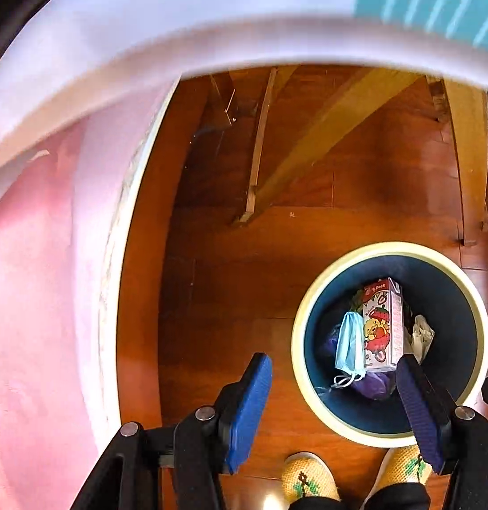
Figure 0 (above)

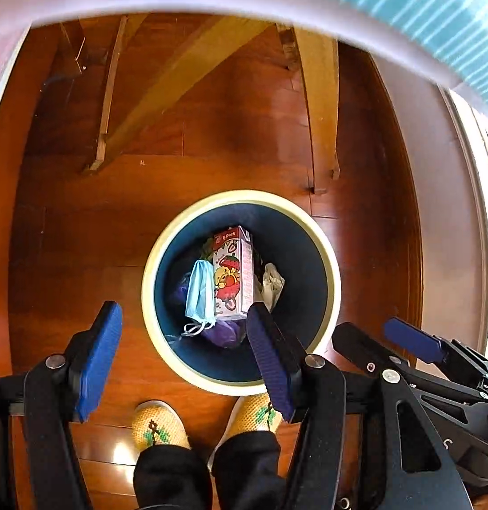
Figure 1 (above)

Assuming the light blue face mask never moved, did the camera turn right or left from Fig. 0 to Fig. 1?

right

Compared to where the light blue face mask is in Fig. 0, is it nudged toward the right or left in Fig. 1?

left

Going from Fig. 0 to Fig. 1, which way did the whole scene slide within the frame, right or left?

left

